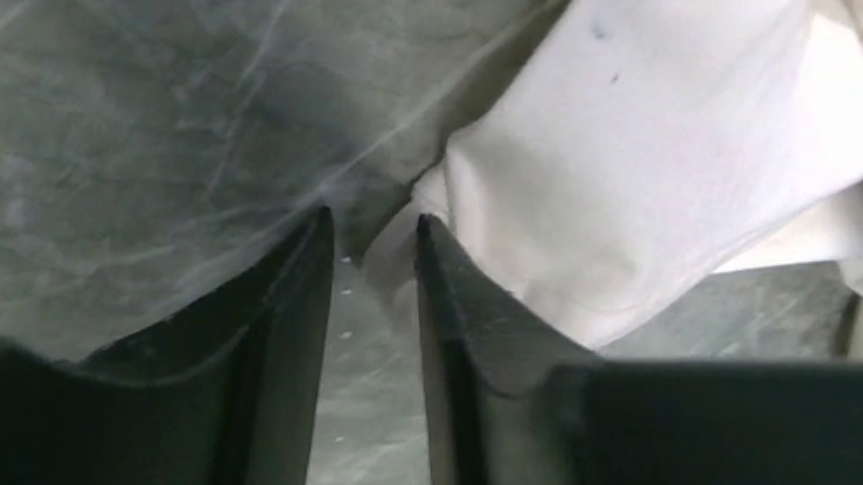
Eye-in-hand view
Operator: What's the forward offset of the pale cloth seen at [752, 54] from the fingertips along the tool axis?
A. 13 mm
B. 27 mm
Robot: B.
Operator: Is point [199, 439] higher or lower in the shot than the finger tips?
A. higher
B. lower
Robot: B.
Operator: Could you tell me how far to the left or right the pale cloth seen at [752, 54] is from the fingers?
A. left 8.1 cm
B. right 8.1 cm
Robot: B.
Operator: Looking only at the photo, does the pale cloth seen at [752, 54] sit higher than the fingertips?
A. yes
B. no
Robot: A.
